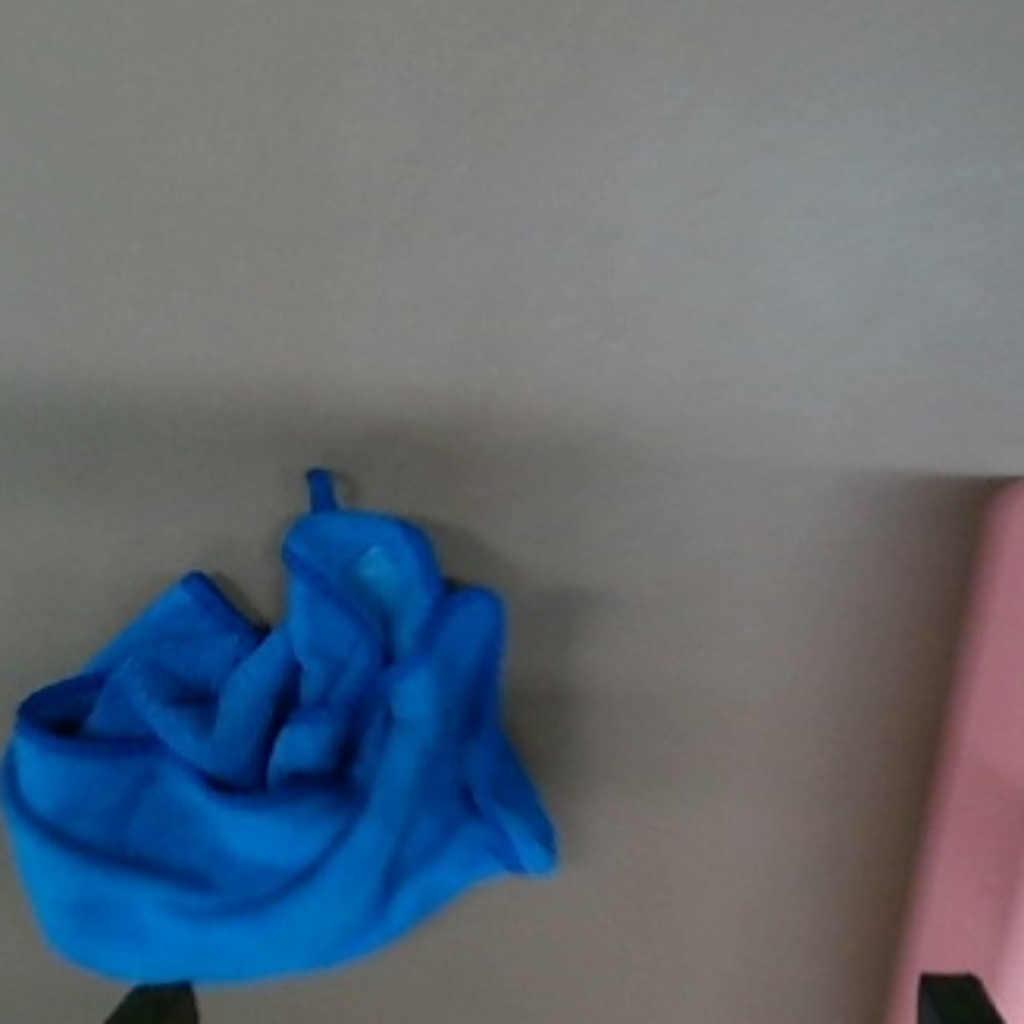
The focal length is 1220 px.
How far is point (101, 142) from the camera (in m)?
0.320
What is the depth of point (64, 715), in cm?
33.7
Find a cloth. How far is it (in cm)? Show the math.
Position in the image: (245, 803)
Edge pixels: (17, 858), (503, 641)
Size in the image = √((503 − 17)² + (858 − 641)²) = 532 px
True size ≈ 14.4 cm
Depth = focal length × true size ÷ size in the image = 1220 × 14.4 ÷ 532 = 33.0 cm
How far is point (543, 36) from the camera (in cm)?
31.8
